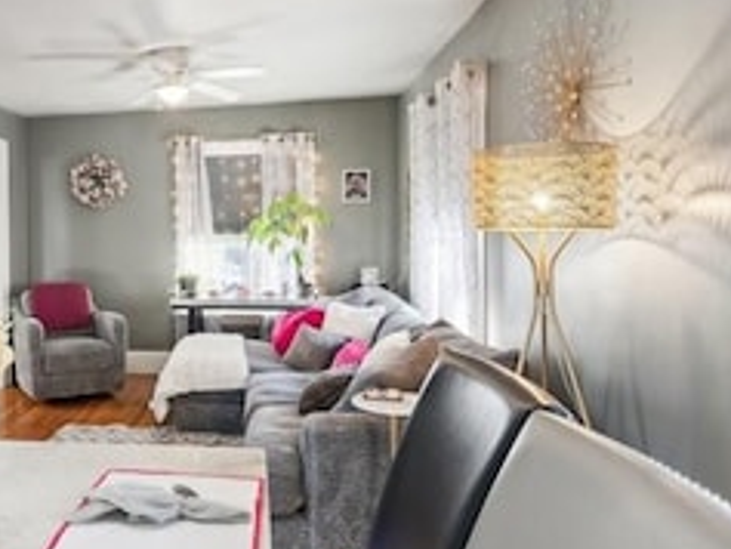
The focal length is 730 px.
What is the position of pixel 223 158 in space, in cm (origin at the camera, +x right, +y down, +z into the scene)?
(-132, -105, 648)

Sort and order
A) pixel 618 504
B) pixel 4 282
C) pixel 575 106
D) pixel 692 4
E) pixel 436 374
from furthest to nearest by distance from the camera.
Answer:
pixel 4 282, pixel 575 106, pixel 692 4, pixel 436 374, pixel 618 504

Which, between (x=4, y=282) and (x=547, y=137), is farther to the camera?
(x=4, y=282)

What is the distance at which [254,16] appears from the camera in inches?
145

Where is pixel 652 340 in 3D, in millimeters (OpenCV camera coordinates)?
(709, 176, 2324)

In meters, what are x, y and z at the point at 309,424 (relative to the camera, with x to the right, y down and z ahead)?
(-0.25, 0.58, 2.90)

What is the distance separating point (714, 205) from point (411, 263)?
390 cm

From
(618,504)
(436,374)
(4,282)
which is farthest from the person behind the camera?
(4,282)

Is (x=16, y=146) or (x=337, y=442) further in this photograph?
(x=16, y=146)

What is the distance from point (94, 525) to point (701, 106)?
1717 mm

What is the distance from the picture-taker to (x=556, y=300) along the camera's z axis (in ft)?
10.1

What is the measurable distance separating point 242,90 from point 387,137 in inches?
57.0

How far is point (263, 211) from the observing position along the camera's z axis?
21.0ft

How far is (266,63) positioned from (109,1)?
5.41ft

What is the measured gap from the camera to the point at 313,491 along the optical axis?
289cm

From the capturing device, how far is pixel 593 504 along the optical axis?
85 cm

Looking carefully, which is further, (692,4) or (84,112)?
(84,112)

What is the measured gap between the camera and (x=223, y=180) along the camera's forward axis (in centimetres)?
650

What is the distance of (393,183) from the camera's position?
6.51m

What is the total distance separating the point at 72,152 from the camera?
6224mm

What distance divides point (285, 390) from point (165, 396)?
752mm

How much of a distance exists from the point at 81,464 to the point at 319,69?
395cm

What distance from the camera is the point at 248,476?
1.62 meters
